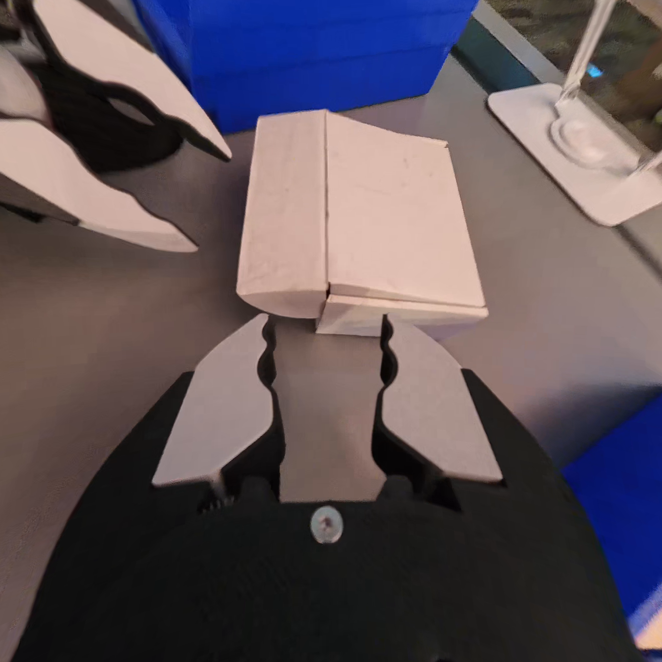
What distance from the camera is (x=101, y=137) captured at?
0.221 m

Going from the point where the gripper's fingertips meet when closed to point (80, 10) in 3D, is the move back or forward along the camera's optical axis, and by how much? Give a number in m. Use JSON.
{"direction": "back", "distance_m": 0.024}

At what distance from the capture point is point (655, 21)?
229mm

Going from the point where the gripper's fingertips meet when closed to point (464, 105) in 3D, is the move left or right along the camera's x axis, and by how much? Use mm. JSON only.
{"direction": "right", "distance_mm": 171}

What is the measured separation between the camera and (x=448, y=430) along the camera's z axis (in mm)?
72

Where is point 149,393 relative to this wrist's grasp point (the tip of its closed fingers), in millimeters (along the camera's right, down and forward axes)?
(-113, 46, 29)

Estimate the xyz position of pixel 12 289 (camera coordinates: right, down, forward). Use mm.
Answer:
(-208, -27, 182)

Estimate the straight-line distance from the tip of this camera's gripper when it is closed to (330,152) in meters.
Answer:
0.121

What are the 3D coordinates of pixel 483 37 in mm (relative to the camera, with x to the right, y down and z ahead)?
(235, -453, 428)

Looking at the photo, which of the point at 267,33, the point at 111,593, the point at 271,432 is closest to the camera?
the point at 111,593

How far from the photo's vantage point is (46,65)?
23.3 centimetres

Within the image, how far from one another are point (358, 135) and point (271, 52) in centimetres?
10.5

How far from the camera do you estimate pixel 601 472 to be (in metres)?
0.170

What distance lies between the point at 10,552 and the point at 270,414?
6.99 inches

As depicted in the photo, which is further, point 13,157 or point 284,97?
point 284,97

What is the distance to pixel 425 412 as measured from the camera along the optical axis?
0.077 meters

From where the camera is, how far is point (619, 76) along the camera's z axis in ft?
7.329

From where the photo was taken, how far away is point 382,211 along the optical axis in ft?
0.592

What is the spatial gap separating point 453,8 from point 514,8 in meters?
3.634

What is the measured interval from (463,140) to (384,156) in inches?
7.72

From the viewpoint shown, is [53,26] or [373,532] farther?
[53,26]

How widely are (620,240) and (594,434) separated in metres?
0.234

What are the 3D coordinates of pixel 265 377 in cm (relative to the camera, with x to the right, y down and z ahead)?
(-2.4, 1.7, 10.0)

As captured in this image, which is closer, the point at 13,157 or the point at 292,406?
the point at 13,157

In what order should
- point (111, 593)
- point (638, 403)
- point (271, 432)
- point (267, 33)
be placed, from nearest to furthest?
point (111, 593) < point (271, 432) < point (267, 33) < point (638, 403)

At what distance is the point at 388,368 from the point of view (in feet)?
0.336

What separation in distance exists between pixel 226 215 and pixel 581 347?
1.082 ft
